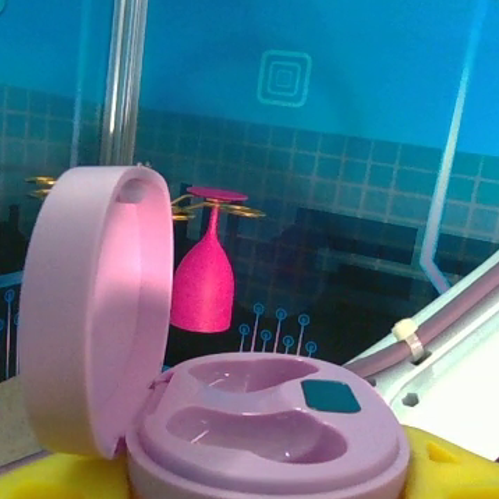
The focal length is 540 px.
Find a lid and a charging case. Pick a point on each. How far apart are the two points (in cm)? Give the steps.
Lid: at (106, 347), depth ~ 7.9 cm
Charging case: at (310, 428), depth ~ 7.4 cm
Offset in the image plane ~ 3.1 cm
Depth offset = 7.9 - 7.4 = 0.5 cm
Total distance = sqrt(offset in the image plane**2 + depth offset**2) = sqrt(3.1**2 + 0.5**2) = 3.1 cm
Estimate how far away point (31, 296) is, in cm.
5.6
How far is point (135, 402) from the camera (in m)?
0.081
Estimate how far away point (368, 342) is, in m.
0.791
